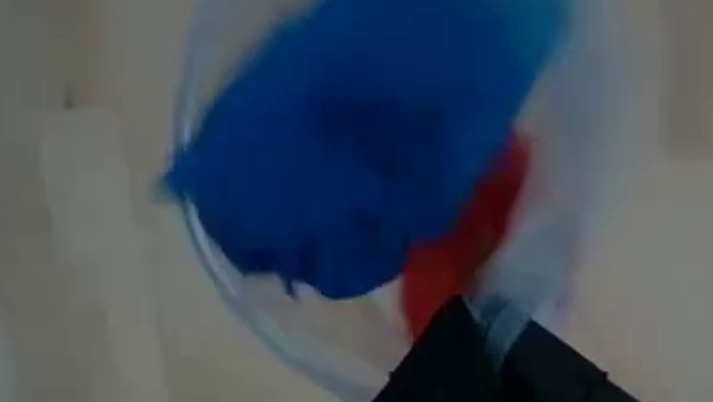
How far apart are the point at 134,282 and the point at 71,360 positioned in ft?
0.177

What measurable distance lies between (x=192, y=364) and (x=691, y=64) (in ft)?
0.898

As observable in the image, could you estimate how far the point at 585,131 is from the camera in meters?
0.271

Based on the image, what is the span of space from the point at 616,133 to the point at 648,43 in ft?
0.135

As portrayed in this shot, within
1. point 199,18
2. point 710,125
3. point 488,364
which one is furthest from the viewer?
point 199,18

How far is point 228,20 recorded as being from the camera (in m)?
0.294

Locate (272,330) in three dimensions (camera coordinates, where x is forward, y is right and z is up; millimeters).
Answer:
(308, -40, -63)

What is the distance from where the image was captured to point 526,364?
75 mm

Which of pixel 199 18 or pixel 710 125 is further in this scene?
pixel 199 18

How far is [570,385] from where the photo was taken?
0.224 ft

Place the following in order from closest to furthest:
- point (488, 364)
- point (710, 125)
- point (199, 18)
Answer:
point (488, 364) < point (710, 125) < point (199, 18)

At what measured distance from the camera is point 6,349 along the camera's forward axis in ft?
1.091

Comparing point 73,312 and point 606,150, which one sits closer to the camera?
point 606,150

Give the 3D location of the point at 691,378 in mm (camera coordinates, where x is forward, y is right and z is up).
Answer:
(274, 157, -83)

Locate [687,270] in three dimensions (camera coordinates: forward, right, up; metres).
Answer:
(0.269, 0.151, -0.032)

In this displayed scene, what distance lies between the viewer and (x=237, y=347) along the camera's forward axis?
31.1cm

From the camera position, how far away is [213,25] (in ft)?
0.970

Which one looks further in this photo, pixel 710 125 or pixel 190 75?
pixel 190 75

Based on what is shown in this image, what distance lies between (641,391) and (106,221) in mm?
272

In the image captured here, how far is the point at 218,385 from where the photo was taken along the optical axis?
31.5cm

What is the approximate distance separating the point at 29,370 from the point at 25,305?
0.034 m

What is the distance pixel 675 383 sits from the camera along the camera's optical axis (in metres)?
0.276

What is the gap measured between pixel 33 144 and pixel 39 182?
0.019 meters
